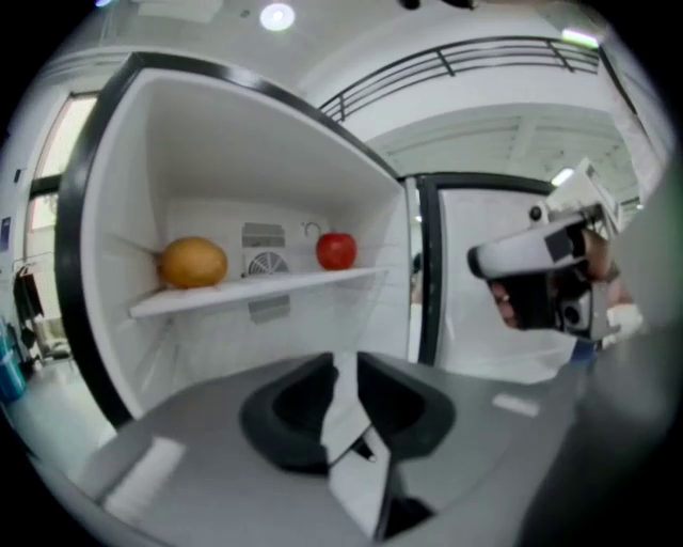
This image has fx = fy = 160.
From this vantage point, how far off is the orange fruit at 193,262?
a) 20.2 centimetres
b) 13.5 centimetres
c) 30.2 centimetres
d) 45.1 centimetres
b
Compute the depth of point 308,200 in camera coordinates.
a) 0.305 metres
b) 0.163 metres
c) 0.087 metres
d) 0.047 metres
a
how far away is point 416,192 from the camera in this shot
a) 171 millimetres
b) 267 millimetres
b
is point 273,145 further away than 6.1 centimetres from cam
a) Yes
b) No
a
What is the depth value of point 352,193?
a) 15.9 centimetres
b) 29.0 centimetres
b
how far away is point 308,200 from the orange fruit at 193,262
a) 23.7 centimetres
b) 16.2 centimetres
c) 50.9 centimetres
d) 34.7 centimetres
a
